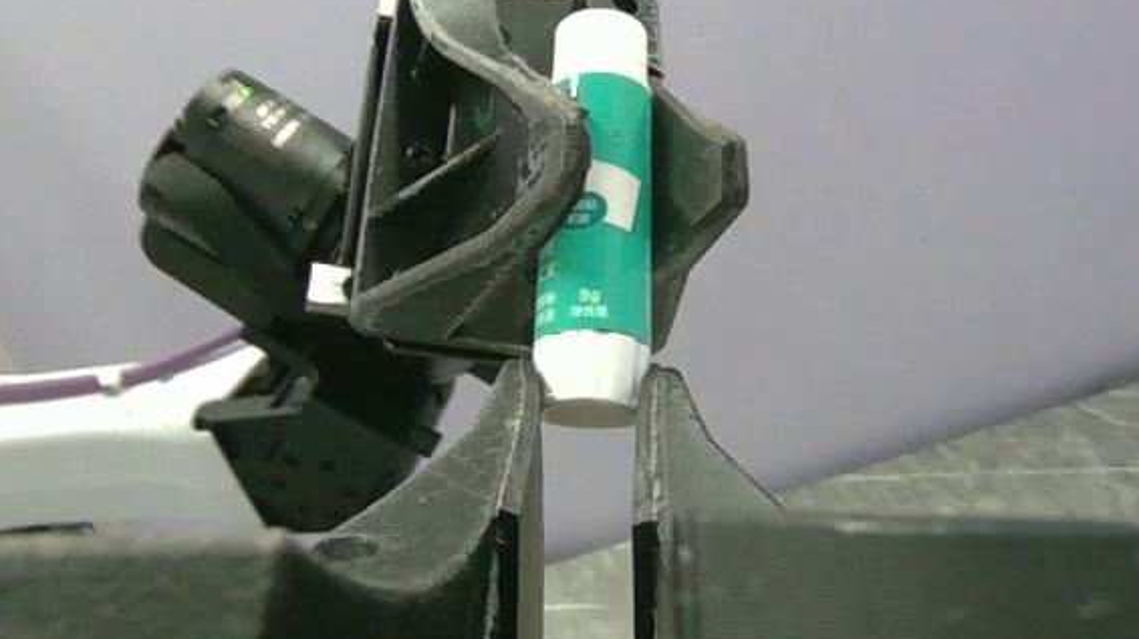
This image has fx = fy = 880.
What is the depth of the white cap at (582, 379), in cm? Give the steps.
True size ≈ 1.5 cm
Edges: (543, 379), (642, 379)
Apparent size = 642 - 543 = 99 px
Distance from the camera = focal length * true size / apparent size = 880 * 1.5 / 99 = 13.3 cm
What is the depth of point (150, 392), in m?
0.337
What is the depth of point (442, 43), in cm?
18.1
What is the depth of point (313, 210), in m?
0.272
